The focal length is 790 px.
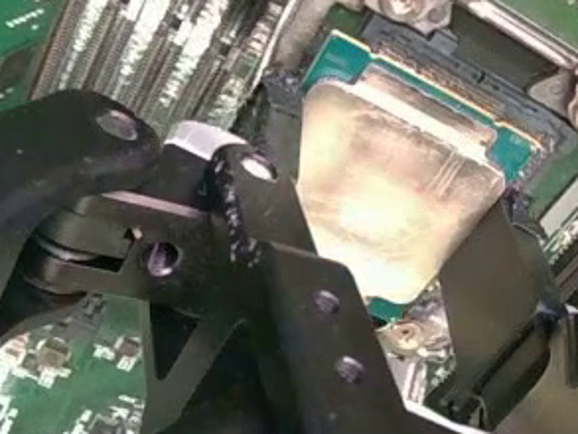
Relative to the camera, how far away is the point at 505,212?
14.4 cm

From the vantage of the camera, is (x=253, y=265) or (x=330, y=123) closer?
(x=253, y=265)

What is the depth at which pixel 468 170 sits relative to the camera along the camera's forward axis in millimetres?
144

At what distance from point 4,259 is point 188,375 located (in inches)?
1.05

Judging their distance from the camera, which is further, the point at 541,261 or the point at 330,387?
the point at 541,261

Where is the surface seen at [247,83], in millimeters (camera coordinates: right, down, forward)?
(-8, -27, 160)

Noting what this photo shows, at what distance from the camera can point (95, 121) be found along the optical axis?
0.105 metres

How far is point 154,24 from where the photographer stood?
15.4 centimetres

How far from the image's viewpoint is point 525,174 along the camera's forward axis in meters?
0.165

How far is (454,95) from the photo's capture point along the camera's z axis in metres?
0.142

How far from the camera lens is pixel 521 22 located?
0.149 m

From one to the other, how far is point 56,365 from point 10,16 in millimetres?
108

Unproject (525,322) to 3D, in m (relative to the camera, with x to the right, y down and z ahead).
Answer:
(0.038, 0.017, 0.124)

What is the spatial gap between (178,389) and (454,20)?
90 millimetres

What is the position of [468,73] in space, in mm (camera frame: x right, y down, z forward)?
(36, -28, 153)

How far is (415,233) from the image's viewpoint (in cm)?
15.3

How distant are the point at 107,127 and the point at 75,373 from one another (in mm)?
123

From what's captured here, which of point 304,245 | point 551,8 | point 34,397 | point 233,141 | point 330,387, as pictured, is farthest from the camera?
point 34,397

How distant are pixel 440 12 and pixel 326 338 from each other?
88 millimetres

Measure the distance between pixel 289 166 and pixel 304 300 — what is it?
41 millimetres

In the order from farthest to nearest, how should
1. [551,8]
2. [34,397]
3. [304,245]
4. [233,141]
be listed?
[34,397]
[551,8]
[233,141]
[304,245]

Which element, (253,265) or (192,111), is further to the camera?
(192,111)

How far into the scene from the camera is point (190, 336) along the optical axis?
0.350ft
